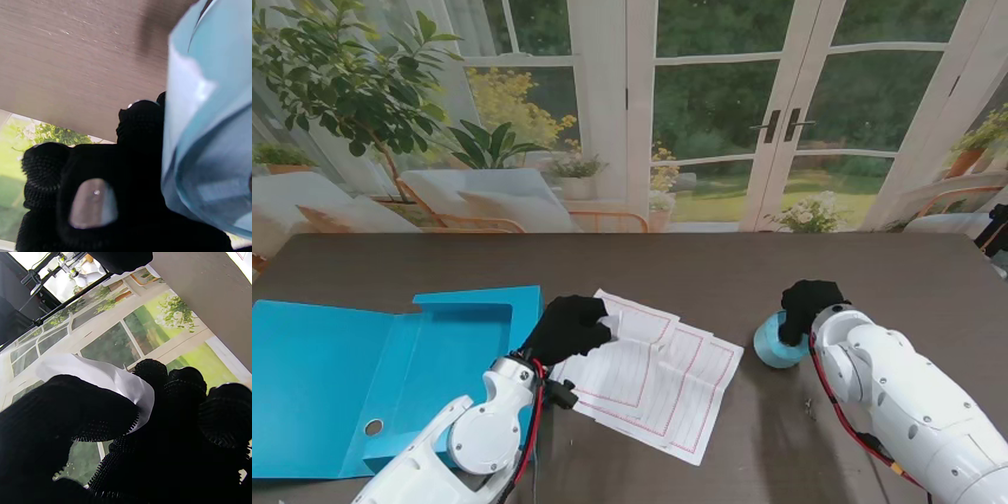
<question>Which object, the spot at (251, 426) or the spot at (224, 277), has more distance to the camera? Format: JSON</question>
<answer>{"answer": "spot at (224, 277)"}</answer>
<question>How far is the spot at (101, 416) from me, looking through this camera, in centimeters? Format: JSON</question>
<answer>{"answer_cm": 7.3}</answer>
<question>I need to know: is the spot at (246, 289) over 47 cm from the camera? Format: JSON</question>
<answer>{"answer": false}</answer>
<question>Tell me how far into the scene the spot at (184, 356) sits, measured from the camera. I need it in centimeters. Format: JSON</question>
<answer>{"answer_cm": 53.1}</answer>
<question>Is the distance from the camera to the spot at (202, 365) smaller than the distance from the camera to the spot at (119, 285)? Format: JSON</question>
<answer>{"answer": true}</answer>
